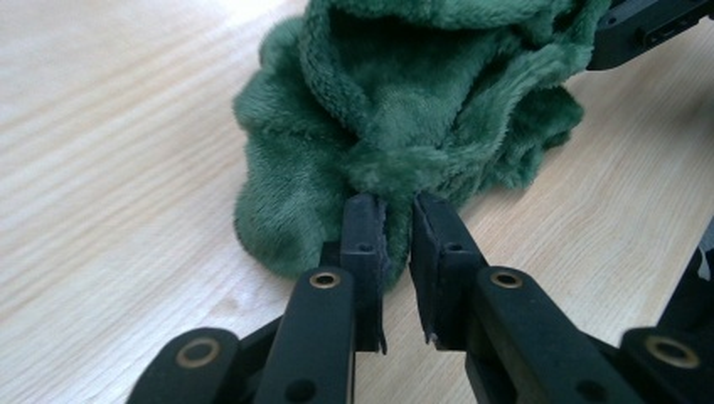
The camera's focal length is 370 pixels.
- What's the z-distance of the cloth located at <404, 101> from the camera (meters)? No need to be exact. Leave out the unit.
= 0.12
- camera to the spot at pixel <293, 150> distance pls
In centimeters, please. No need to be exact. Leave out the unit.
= 11
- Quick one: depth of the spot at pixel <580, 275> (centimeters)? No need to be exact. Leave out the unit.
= 17
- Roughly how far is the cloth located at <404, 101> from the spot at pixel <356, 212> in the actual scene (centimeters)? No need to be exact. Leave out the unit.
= 5
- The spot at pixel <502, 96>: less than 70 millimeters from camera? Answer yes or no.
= No.
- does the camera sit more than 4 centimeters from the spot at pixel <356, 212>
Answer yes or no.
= Yes.
